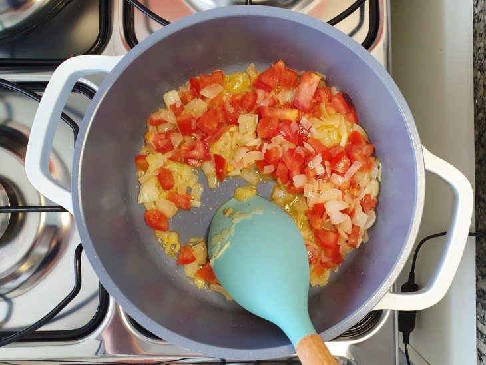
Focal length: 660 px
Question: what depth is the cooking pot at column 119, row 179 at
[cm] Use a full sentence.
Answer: The cooking pot at column 119, row 179 is at a depth of 51.8 cm.

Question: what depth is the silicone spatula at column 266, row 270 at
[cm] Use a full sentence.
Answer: The silicone spatula at column 266, row 270 is at a depth of 47.3 cm.

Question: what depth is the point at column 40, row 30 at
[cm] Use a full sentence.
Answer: The point at column 40, row 30 is at a depth of 52.1 cm.

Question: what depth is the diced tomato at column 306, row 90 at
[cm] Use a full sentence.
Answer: The diced tomato at column 306, row 90 is at a depth of 52.3 cm.

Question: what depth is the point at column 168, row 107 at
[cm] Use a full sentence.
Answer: The point at column 168, row 107 is at a depth of 53.7 cm.

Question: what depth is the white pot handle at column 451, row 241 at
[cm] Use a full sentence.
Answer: The white pot handle at column 451, row 241 is at a depth of 44.3 cm.

